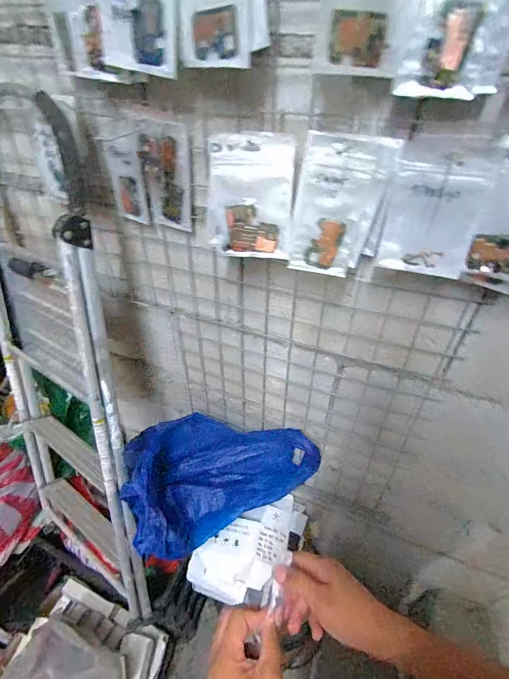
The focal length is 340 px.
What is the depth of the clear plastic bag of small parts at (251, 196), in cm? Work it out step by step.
Edge pixels: (251, 131), (251, 257)
Real size ≈ 16.9 cm
Size in the image = 257 - 131 = 126 px
Distance from the camera = focal length × real size / size in the image = 340 × 16.9 / 126 = 45.6 cm
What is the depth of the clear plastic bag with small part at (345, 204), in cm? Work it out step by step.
Edge pixels: (356, 134), (328, 274)
Real size ≈ 18.8 cm
Size in the image = √((356 - 328)² + (274 - 134)²) = 143 px
Distance from the camera = focal length × real size / size in the image = 340 × 18.8 / 143 = 44.7 cm
